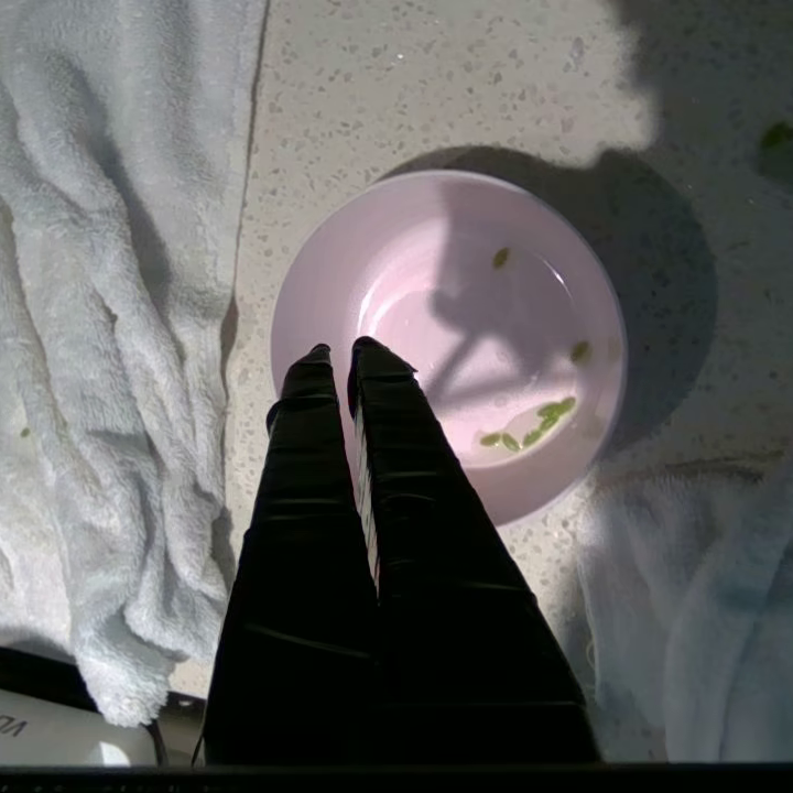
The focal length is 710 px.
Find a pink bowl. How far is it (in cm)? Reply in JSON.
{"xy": [444, 268], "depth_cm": 26.6}
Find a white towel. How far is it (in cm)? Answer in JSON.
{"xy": [77, 97], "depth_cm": 29.7}
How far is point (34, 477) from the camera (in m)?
0.376
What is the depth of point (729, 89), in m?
0.217
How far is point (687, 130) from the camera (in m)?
0.225
